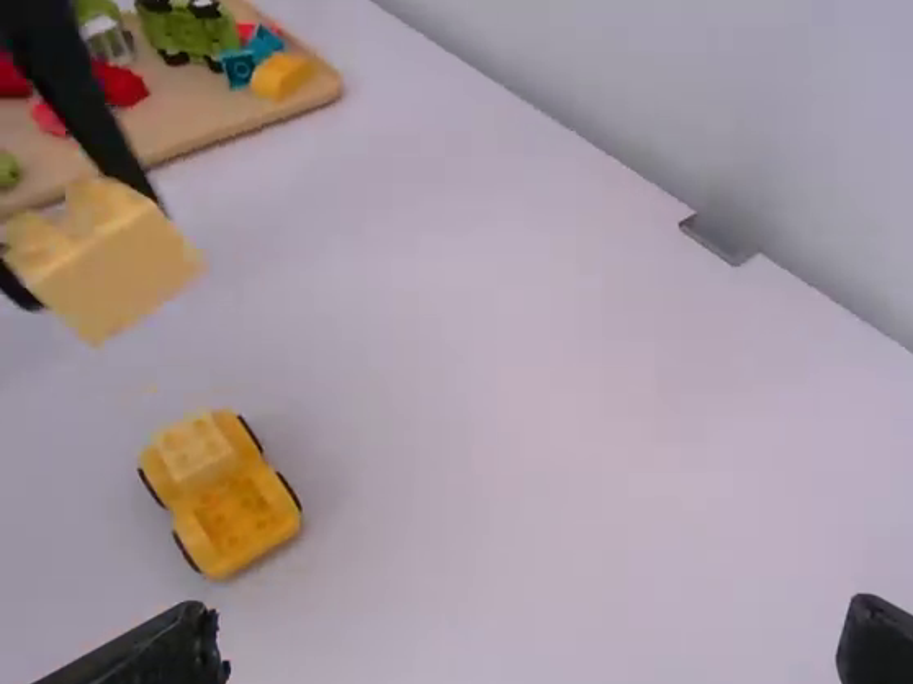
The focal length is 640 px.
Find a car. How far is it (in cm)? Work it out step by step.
Position in the image: (223, 495)
Opposite edges: (179, 423), (259, 558)
Size in pixels = √((259 - 179)² + (558 - 423)²) = 157 px
True size ≈ 8.7 cm
Depth = focal length · true size / size in pixels = 640 · 8.7 / 157 = 35.5 cm
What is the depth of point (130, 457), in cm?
37.7
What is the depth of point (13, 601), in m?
0.325
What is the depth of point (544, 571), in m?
0.348
